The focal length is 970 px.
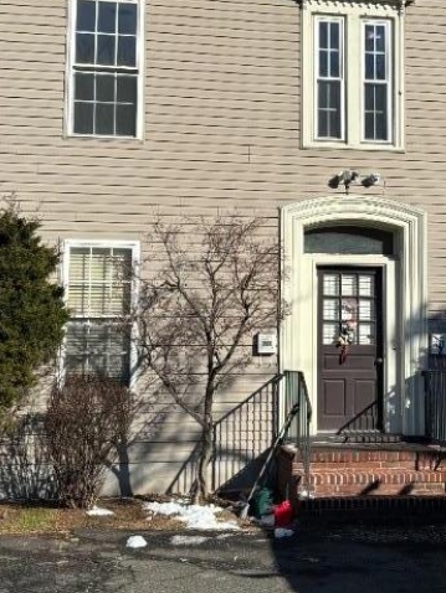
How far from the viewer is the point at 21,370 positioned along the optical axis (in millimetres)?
10582

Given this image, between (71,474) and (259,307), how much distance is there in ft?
9.71

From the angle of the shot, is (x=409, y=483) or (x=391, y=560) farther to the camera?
(x=409, y=483)

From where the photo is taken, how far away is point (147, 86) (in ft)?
40.3

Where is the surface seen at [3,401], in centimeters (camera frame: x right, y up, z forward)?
(-227, -108, 1049)

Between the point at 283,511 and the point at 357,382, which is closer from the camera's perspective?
the point at 283,511

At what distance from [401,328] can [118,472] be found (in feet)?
13.0

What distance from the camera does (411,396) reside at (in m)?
12.4

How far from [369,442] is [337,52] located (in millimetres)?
5059

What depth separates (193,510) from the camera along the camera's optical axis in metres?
10.9

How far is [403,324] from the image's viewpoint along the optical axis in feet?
40.9

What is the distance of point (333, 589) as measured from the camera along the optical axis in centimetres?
747

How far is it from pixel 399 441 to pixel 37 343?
4.53 m

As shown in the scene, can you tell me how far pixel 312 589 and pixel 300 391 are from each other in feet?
13.7

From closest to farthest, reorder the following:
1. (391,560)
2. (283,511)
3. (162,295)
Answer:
(391,560), (283,511), (162,295)

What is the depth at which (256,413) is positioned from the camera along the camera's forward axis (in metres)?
12.2

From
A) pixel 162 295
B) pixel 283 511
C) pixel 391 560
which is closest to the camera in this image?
pixel 391 560

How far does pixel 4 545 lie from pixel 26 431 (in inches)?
99.6

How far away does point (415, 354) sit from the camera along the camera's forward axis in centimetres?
1240

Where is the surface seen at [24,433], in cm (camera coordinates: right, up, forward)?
(-229, -159, 1174)

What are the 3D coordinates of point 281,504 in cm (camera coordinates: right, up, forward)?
(64, -221, 1046)

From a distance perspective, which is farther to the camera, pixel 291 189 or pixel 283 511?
pixel 291 189

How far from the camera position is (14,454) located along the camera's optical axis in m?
11.8
